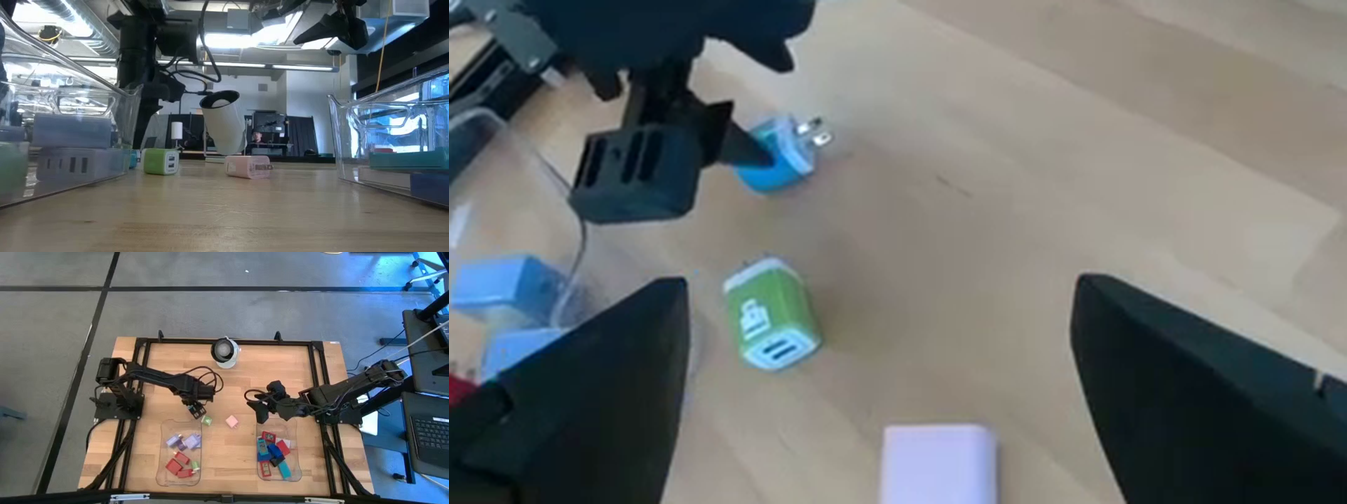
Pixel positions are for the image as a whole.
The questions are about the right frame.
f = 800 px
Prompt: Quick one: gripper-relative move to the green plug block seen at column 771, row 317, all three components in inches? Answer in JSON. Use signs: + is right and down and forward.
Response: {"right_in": -1.2, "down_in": 5.1, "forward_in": 8.7}

